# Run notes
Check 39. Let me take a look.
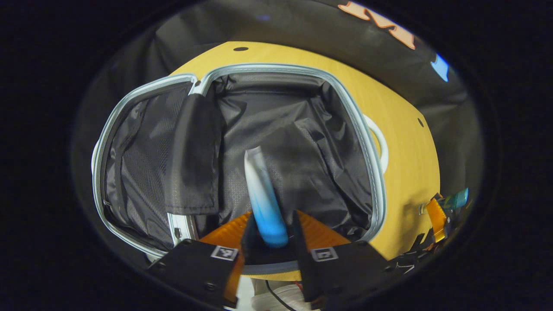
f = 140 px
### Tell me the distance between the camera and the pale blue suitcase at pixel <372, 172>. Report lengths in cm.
15.0 cm

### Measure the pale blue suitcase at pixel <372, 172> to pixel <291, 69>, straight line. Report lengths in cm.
21.7 cm

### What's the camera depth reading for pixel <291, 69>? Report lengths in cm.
18.4 cm

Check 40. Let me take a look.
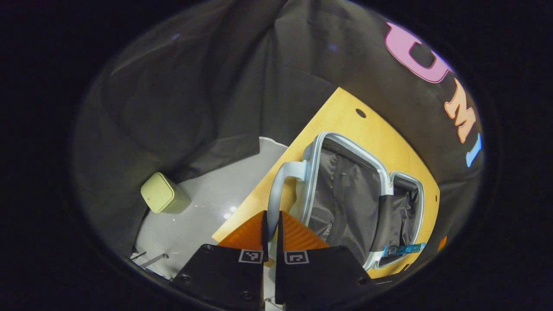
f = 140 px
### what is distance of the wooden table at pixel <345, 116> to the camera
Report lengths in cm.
42.3 cm

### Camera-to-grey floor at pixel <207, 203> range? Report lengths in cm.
78.2 cm

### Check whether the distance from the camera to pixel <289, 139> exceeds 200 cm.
No

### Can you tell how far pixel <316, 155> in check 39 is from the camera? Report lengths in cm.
20.9 cm

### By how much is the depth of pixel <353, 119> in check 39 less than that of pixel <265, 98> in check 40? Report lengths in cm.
58.1 cm

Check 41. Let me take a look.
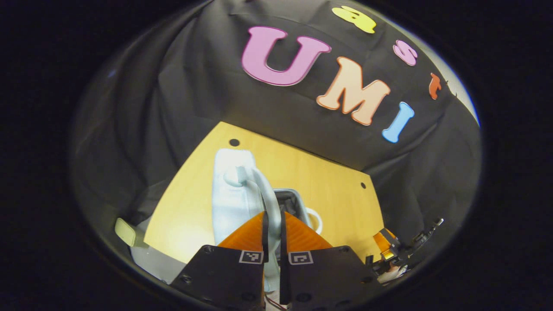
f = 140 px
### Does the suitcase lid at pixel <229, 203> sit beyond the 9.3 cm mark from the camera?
Yes

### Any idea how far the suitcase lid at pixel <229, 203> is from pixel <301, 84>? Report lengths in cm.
54.8 cm

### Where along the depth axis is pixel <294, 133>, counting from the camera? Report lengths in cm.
69.8 cm

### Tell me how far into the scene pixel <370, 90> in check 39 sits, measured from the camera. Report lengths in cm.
33.3 cm

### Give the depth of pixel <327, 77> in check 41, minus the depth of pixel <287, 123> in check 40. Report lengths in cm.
-44.8 cm

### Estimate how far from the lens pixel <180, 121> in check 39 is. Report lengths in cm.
12.5 cm

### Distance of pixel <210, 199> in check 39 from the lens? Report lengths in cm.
13.9 cm

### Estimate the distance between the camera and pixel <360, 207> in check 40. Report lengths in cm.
21.1 cm

